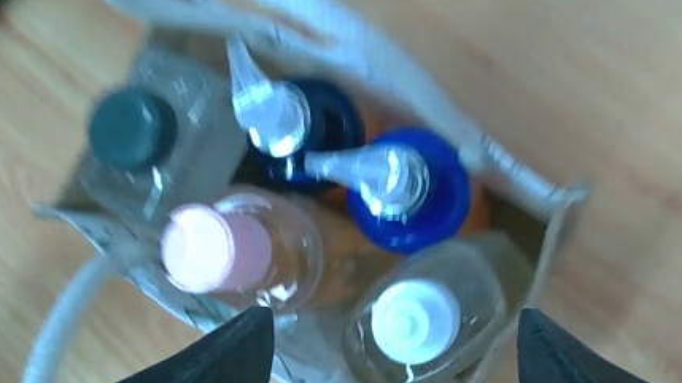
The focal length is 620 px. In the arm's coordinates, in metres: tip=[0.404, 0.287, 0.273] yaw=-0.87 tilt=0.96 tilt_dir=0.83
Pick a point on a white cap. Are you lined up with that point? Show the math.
White cap: pixel (415, 317)
Spot straight below the gripper: (438, 314)
Gap right in the image ≈ -0.008 m
Gap up in the image ≈ -0.001 m
Image right, in the arm's axes = (cos(yaw), sin(yaw)) = (cos(-0.87), sin(-0.87)) = (0.645, -0.764)
Image up, in the arm's axes = (-sin(yaw), cos(yaw)) = (0.764, 0.645)
Move = gap right × image right + gap up × image up = -0.008 × (0.645, -0.764) + (-0.001) × (0.764, 0.645) = (-0.006, 0.005) m
Target = tip + move = (0.404, 0.287) + (-0.006, 0.005) = (0.398, 0.292) m
Distance to move = √((-0.006)² + 0.005²) = 0.008 m
Lined up (within 0.02 m)? 0.008 < 0.02, so yes
